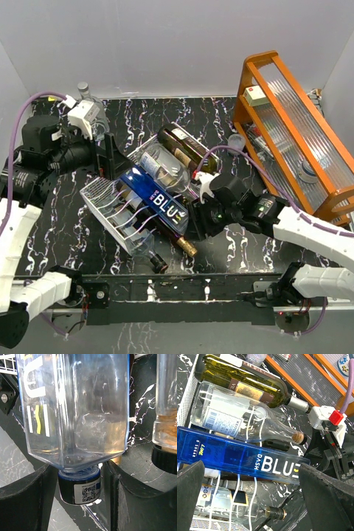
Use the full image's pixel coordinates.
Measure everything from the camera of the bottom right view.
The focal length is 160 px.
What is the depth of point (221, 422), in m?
0.289
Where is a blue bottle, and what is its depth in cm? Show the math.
Pixel: (235, 455)
Endpoints: (236, 473), (242, 442)
Apparent size = √((242 − 236)² + (473 − 442)²) = 32 px
True size ≈ 5.8 cm
Depth = focal length × true size / apparent size = 160 × 5.8 / 32 = 29.0 cm
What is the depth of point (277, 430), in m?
0.353
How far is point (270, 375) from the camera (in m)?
0.354
